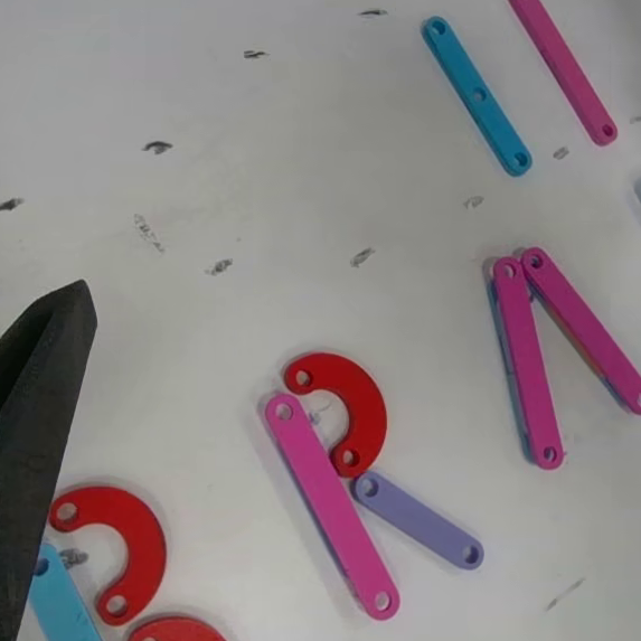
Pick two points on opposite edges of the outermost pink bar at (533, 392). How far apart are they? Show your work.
True span: about 13.1 cm
Opposite edges: (504, 259), (550, 469)
Apparent span = sqrt((550 - 504)^2 + (469 - 259)^2) = 215 px
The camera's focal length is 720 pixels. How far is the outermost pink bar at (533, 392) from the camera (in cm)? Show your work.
Distance from the camera = focal length * true span / apparent span = 720 * 13.1 / 215 = 43.9 cm
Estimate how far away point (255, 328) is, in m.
0.400
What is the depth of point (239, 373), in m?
0.392
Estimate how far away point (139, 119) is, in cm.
40.5
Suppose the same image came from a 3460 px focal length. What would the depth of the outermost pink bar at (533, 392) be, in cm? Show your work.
Distance from the camera = focal length * true span / apparent span = 3460 * 13.1 / 215 = 210.8 cm
